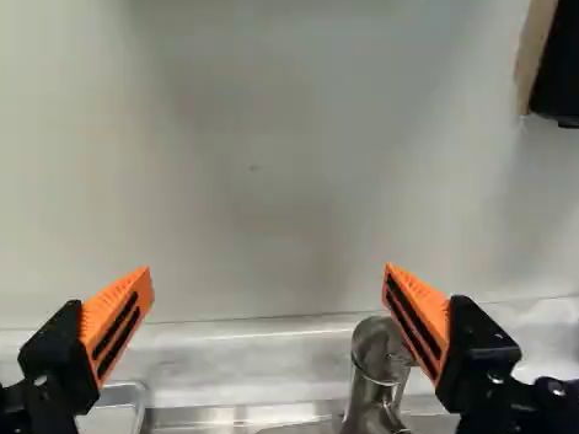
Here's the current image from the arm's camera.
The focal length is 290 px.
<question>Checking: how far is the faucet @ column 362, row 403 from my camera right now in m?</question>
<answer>0.274 m</answer>
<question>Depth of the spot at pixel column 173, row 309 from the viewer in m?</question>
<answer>0.362 m</answer>
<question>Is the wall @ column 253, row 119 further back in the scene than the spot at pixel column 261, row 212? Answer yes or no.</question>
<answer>no</answer>
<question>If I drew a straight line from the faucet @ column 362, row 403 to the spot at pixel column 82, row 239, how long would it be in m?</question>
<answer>0.321 m</answer>
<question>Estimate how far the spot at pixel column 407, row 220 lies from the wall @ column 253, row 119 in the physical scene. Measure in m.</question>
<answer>0.194 m</answer>
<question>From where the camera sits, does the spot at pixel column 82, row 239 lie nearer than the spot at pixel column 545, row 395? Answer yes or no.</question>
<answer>no</answer>
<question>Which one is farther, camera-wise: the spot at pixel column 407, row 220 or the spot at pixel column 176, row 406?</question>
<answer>the spot at pixel column 176, row 406</answer>
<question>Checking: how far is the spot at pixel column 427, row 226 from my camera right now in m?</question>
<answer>0.332 m</answer>
